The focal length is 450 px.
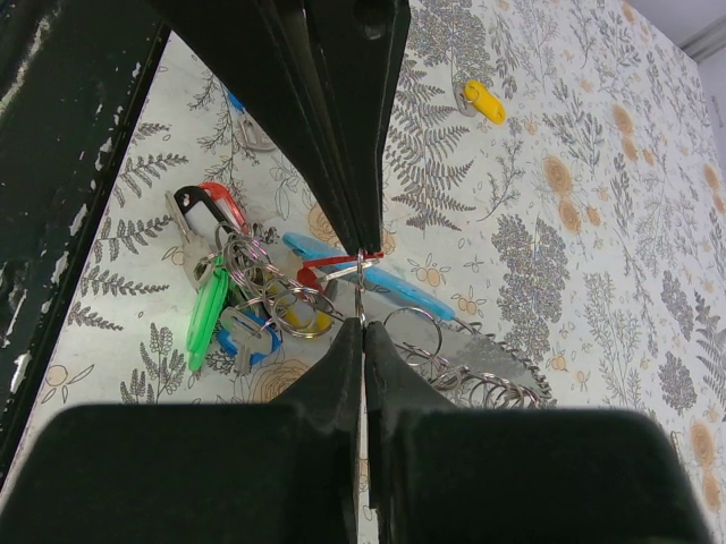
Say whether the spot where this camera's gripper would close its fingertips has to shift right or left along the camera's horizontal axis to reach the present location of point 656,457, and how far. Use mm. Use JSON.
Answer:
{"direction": "right", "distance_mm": 22}

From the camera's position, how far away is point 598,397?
0.355 metres

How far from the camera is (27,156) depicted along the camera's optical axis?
199 millimetres

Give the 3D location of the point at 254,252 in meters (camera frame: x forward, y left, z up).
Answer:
(0.172, 0.044, 0.010)

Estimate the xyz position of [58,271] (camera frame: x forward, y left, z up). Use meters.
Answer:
(0.193, 0.136, 0.002)

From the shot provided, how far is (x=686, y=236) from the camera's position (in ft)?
1.690

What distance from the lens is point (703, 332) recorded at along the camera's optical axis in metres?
0.472

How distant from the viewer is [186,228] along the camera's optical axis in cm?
21.6

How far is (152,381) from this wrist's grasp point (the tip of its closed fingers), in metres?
0.113

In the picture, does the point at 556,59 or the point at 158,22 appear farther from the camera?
the point at 556,59

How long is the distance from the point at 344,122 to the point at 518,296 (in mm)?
270

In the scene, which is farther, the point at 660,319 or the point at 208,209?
the point at 660,319

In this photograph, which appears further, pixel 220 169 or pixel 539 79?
pixel 539 79

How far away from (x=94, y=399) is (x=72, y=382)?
12 millimetres

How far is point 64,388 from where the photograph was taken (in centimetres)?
18.3

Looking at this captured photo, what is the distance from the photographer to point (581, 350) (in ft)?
1.178

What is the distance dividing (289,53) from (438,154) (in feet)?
0.860

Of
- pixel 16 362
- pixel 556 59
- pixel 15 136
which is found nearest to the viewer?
pixel 16 362

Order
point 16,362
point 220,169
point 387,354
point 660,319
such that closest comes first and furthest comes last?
1. point 387,354
2. point 16,362
3. point 220,169
4. point 660,319

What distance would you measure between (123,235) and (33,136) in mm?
59

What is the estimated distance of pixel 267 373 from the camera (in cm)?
22.8

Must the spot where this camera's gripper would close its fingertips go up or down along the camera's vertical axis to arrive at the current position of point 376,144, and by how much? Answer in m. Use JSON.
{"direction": "up", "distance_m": 0.051}

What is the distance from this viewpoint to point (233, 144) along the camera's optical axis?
25.3 centimetres

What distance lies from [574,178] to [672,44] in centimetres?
44.2

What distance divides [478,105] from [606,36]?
31.9 centimetres

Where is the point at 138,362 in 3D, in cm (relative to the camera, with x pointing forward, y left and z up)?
(20.0, 10.3, -3.9)

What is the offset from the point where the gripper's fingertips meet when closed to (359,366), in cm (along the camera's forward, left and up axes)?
(-4.5, 0.1, -0.2)
